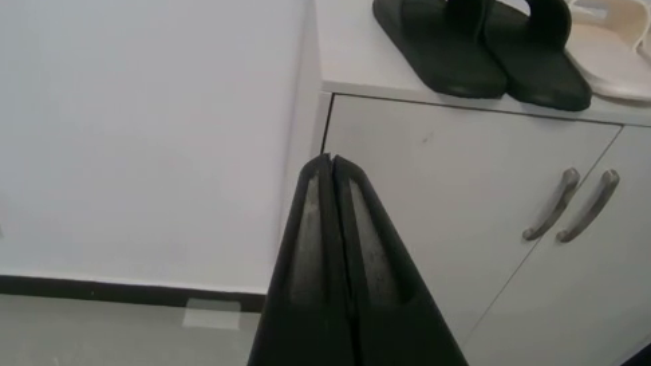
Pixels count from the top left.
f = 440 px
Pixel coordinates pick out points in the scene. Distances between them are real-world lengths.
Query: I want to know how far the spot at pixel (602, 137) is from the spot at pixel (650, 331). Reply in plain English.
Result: I'd say 38.6 cm.
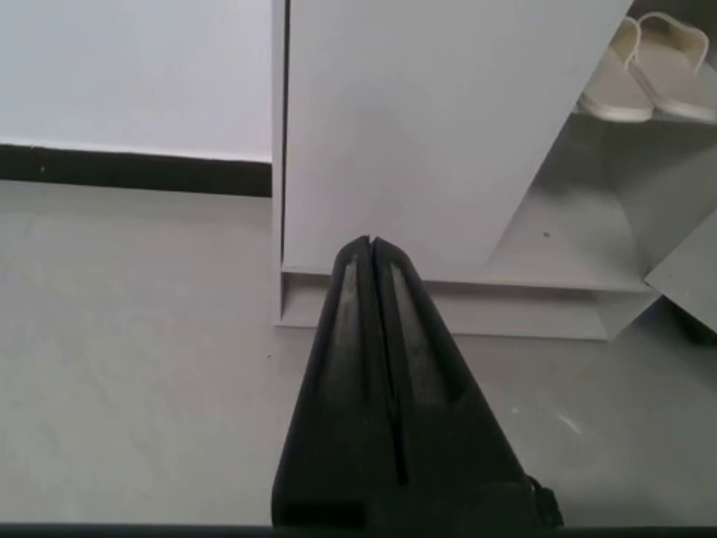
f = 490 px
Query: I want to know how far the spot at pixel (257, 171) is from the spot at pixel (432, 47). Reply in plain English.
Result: I'd say 45.9 cm.
